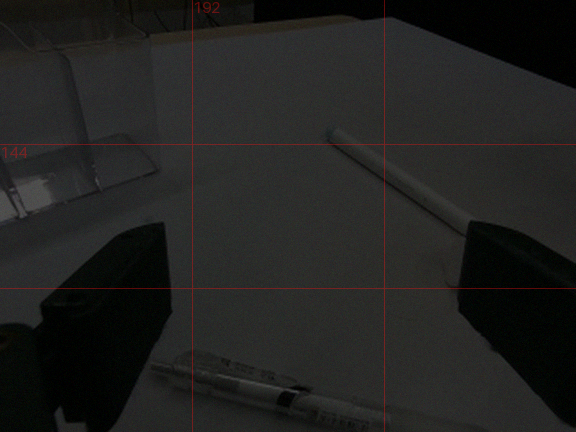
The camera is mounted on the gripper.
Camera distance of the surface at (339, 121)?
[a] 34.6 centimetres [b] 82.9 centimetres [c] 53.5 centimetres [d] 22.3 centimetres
[a]
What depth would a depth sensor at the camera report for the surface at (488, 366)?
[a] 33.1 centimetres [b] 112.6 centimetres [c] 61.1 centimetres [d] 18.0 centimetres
[d]
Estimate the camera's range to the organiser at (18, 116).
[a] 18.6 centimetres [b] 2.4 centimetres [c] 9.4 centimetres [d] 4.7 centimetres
[a]
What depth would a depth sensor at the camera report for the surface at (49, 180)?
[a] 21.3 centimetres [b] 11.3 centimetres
[a]
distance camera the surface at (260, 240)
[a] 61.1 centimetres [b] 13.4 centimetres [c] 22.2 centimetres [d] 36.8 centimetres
[c]
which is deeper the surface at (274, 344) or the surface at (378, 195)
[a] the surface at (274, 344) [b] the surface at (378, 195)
[b]
